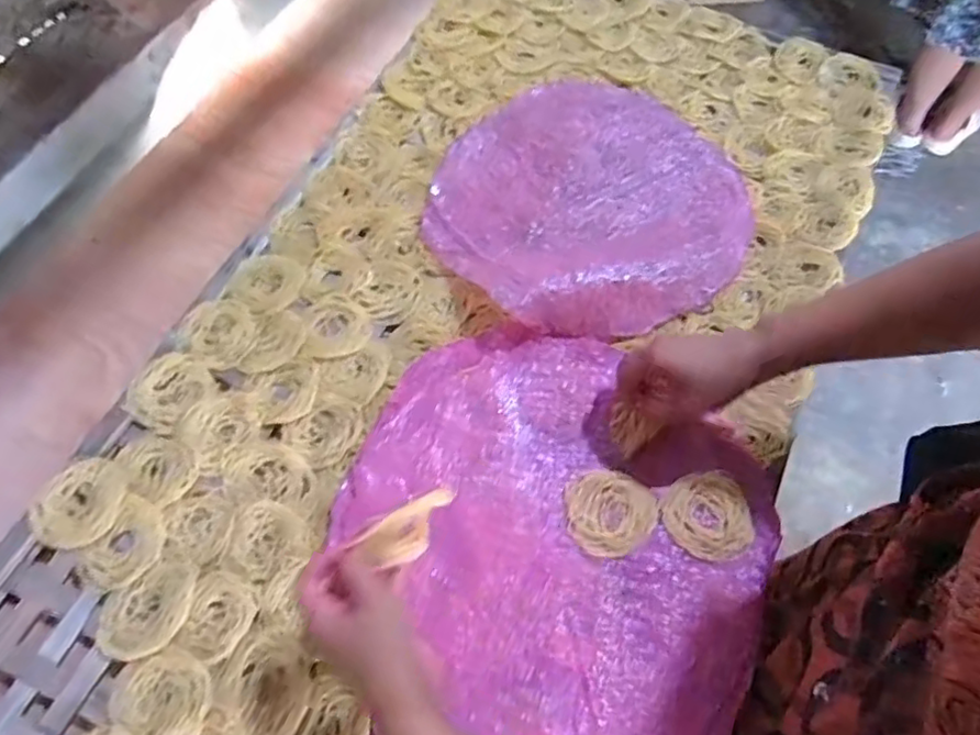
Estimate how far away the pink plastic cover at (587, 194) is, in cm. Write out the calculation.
Opposite edges: (422, 213), (754, 213)
True size ≈ 36.4 cm
Size in pixels = 754 − 422 = 332 px
Focal length ≈ 670 px
Distance from the camera = focal length × true size ÷ size in pixels = 670 × 36.4 ÷ 332 = 73.5 cm
